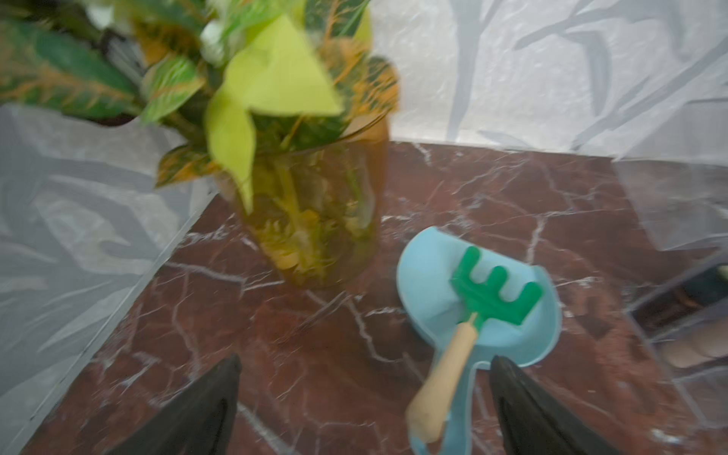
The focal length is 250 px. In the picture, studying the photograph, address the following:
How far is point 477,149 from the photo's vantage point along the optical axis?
416 millimetres

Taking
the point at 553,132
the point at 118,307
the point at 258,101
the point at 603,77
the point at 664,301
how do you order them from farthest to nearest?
the point at 553,132 > the point at 603,77 > the point at 118,307 > the point at 664,301 > the point at 258,101

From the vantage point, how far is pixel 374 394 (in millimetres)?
212

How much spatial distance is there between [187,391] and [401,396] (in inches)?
7.09

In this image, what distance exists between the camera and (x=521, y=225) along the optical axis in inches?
12.48

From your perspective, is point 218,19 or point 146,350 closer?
point 218,19

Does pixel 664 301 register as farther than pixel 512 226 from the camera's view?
No

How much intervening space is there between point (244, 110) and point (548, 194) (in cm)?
39.1

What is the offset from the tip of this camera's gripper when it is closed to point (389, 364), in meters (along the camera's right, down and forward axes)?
(0.024, 0.064, 0.129)

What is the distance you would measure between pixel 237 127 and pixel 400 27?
0.362m

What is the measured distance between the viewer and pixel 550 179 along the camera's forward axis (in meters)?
0.367

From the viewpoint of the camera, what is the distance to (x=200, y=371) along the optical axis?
22.8cm

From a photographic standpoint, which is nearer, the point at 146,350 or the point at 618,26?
the point at 146,350

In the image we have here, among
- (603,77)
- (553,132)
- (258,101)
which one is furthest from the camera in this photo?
(553,132)

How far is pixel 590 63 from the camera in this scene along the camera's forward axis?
1.160ft

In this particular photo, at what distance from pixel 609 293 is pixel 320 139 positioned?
0.317 m

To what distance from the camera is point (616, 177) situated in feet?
1.197

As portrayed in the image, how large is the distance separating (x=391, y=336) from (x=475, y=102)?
1.212 feet

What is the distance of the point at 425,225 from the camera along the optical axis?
0.322 meters

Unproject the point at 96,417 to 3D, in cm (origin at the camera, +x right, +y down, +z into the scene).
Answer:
(-21.9, 14.7, 20.9)

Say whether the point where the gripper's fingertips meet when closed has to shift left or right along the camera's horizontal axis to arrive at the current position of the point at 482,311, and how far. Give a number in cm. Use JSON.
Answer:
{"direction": "right", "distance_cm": 11.2}

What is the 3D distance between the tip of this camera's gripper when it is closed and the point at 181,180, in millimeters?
103

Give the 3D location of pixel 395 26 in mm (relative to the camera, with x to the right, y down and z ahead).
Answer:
(47, -267, 364)

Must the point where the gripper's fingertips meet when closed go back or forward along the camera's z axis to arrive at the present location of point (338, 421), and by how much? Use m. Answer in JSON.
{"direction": "forward", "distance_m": 0.106}

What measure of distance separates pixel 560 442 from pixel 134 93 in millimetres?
200

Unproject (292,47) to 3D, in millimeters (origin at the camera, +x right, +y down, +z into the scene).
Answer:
(-23, -54, 83)

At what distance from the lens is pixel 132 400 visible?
0.707 ft
